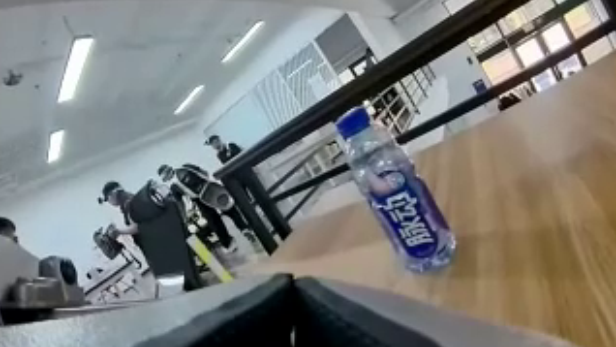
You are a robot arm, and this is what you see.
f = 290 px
[request] open gripper how much for the bottle?
[reply] 0.062 meters
